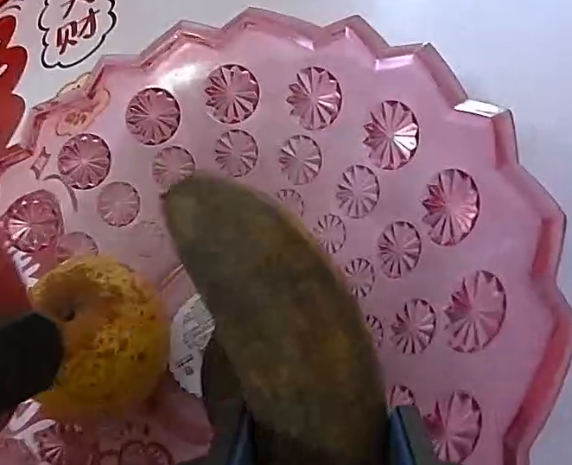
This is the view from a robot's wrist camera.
Question: Estimate the camera's range to the point at 372,415. Answer in centimetres. Digits only.
Answer: 10.9

Question: Looking at this photo, what's the depth of the point at 326,60, in centimetres? Digits only.
Answer: 23.1

Question: Which one's nearer, the point at 368,133 or the point at 517,84?
Answer: point at 368,133

Question: Quick one: the point at 393,61 or the point at 308,180, which is farther out from the camera?
Answer: point at 308,180

